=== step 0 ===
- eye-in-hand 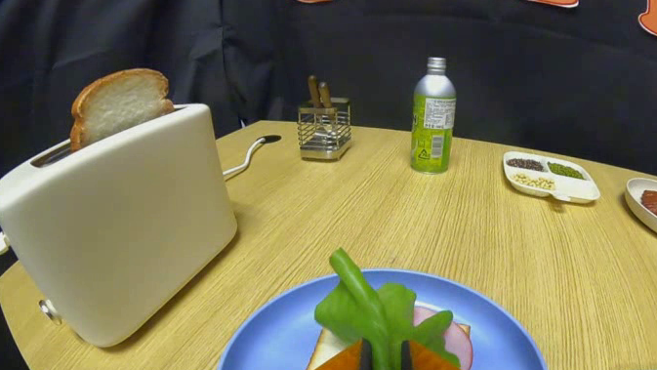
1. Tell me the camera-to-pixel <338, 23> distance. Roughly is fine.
about 80 centimeters
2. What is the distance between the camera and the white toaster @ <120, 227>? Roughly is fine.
about 20 centimeters
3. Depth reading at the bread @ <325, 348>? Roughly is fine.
about 18 centimeters
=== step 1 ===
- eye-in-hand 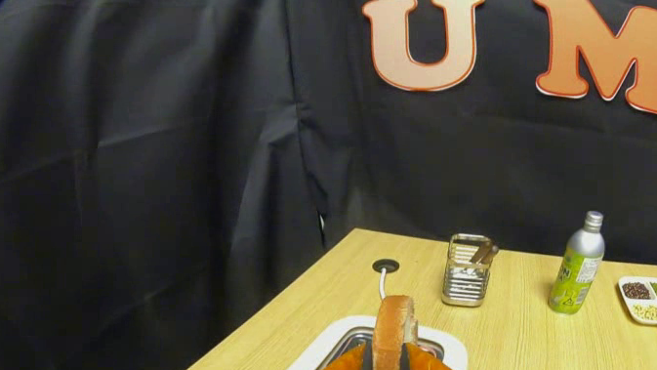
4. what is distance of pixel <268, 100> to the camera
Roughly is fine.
about 89 centimeters
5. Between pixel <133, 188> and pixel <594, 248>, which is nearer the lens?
pixel <594, 248>
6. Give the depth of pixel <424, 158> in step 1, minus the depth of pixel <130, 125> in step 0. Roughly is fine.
61 centimeters
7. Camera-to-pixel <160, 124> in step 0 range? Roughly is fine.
about 22 centimeters
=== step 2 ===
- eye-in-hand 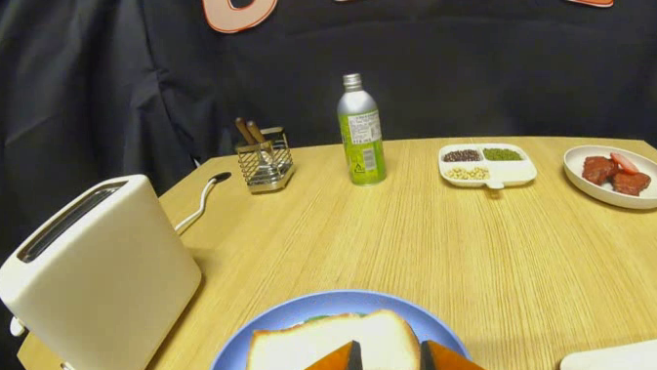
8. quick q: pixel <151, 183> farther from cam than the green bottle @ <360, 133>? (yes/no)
yes
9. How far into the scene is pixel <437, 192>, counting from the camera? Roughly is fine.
about 48 centimeters
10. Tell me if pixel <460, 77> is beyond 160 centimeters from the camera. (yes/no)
no
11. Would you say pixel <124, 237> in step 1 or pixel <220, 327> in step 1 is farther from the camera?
pixel <220, 327> in step 1
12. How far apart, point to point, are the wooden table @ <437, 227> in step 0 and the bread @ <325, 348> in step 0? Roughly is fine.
about 23 centimeters
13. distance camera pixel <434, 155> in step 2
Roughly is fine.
about 63 centimeters
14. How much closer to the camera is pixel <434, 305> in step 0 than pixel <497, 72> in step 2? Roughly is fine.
41 centimeters
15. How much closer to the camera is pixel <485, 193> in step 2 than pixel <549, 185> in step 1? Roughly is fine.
18 centimeters
